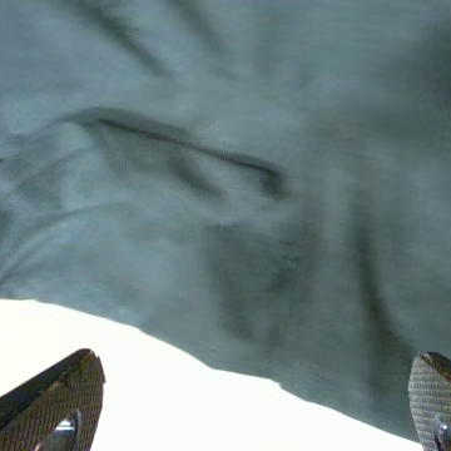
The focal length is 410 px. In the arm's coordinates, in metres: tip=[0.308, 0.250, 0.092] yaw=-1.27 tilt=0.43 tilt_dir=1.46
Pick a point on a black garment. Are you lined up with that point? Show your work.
Black garment: at (327, 186)
Going straight down, the gripper lands at: (331, 262)
Error right in the image ≈ -0.004 m
Error up in the image ≈ 0.032 m
Image right, in the arm's axes = (cos(yaw), sin(yaw)) = (cos(-1.27), sin(-1.27)) = (0.296, -0.955)
Image up, in the arm's axes = (-sin(yaw), cos(yaw)) = (0.955, 0.296)
Move = error right × image right + error up × image up = -0.004 × (0.296, -0.955) + 0.032 × (0.955, 0.296) = (0.029, 0.013) m
Target = tip + move = (0.308, 0.250) + (0.029, 0.013) = (0.337, 0.263) m
Distance to move = √(0.029² + 0.013²) = 0.032 m
Lined up (within 0.02 m)? 0.032 ≥ 0.02, so no
